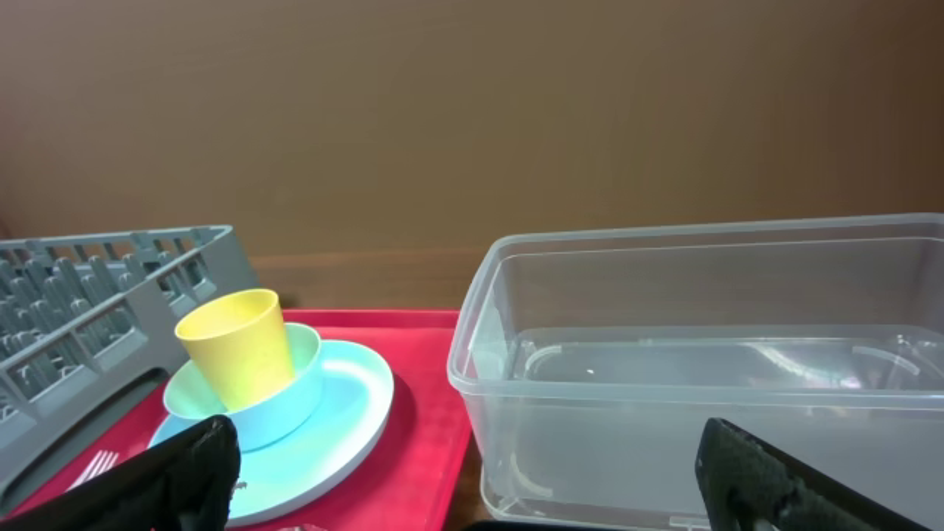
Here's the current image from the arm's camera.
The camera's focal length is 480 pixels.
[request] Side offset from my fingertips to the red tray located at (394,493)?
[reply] 4.7 centimeters left.
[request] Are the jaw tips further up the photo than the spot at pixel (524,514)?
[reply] Yes.
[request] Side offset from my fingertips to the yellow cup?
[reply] 16.6 centimeters left.
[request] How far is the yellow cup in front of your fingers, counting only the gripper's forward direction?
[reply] 20.9 centimeters.
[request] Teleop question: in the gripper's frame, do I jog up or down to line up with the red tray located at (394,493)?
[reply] Down.
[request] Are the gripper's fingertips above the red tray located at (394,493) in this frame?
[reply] Yes.
